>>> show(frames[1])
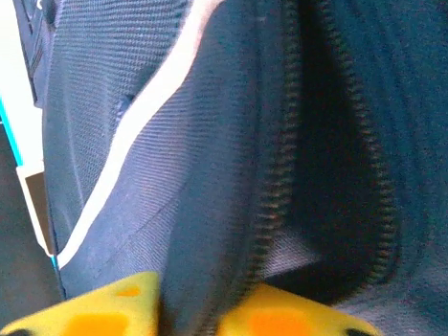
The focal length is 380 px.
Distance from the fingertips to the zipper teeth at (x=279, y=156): 0.044 m.
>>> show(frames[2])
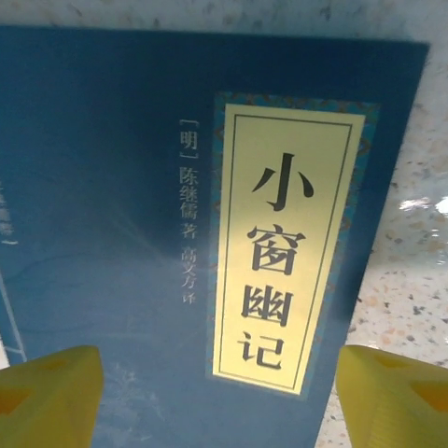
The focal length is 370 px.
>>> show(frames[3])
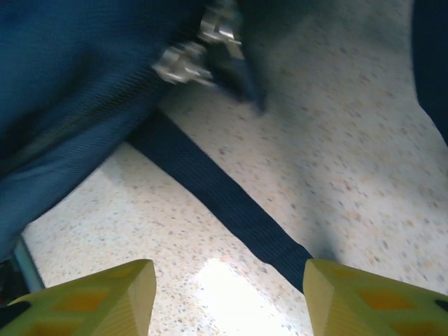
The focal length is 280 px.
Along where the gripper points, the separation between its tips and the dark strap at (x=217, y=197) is 0.134 m.
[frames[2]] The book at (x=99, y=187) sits 0.059 m from the gripper's fingertips.
